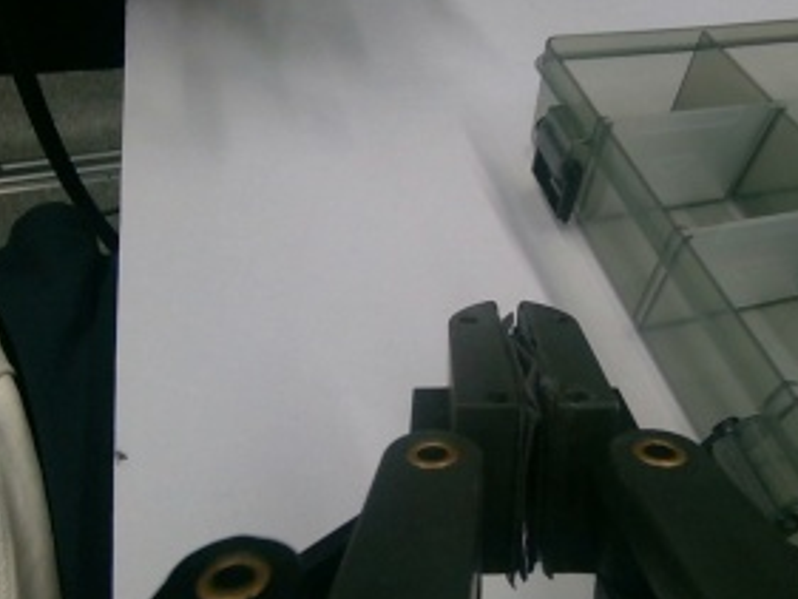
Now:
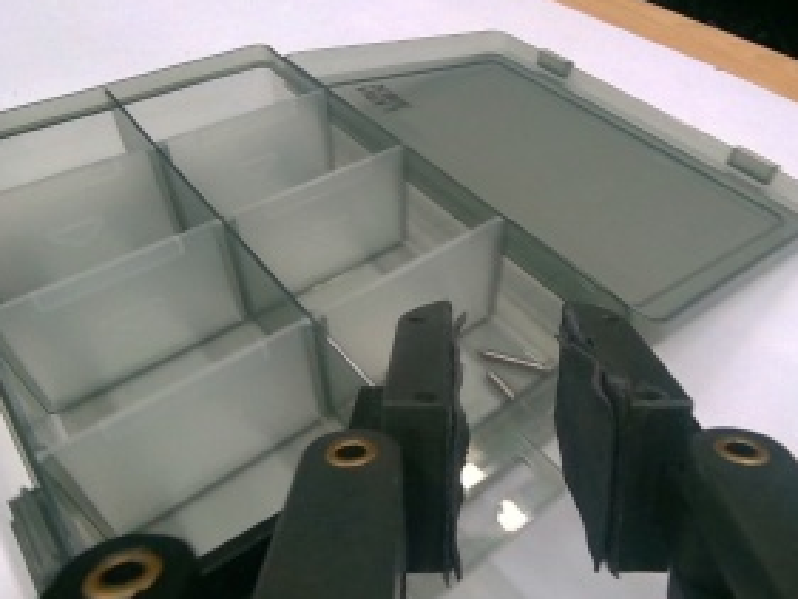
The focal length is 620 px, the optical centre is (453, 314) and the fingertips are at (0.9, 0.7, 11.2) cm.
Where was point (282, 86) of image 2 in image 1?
out of view
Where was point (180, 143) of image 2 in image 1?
[794, 106]
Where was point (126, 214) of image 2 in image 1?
[718, 157]
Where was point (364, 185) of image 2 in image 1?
out of view
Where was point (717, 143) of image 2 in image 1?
out of view
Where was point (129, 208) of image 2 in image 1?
[722, 153]
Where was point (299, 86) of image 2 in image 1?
out of view
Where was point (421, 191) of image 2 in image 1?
out of view
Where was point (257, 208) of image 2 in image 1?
out of view
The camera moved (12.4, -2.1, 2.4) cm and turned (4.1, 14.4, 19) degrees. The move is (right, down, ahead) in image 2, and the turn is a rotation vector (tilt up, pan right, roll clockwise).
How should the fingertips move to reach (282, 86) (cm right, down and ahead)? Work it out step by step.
Match in image 1: out of view, so can't triangulate
Depth by eye ≈ 25.4 cm
Right of the camera = (x - centre x) * depth / focal length = (282 - 453) * 25.4 / 620 = -7.0 cm
Down from the camera = (y - centre y) * depth / focal length = (86 - 314) * 25.4 / 620 = -9.3 cm
From the fingertips = (right, down, depth) - fingertips = (-7.0, -9.3, 25.4) - (0.9, 0.7, 11.2) = (-7.9, -10.0, 14.2) cm
Between the fingers? no
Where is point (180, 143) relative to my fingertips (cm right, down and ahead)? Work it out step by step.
Match in image 1: (794, 106)
Lens distortion: small
Without the rotation = (794, 106) rotated by (-4.1, -14.4, -19) degrees = (542, 104)
Disparity in x = 542 - 180 = 362 px
Pixels from centre = 542 - 453 = 89 px
Depth = (focal length * move right - pixels from centre * move ahead) / disparity = (620 * 12.4 - 89 * 2.4) / 362 = (7688 - 213.6) / 362 = 7474.4 / 362 = 20.6 cm
Right of the camera = (x - centre x) * depth / focal length = (180 - 453) * 20.6 / 620 = -9.1 cm
Down from the camera = (y - centre y) * depth / focal length = (143 - 314) * 20.6 / 620 = -5.7 cm
From the fingertips = (right, down, depth) - fingertips = (-9.1, -5.7, 20.6) - (0.9, 0.7, 11.2) = (-10.0, -6.4, 9.4) cm
Between the fingers? no
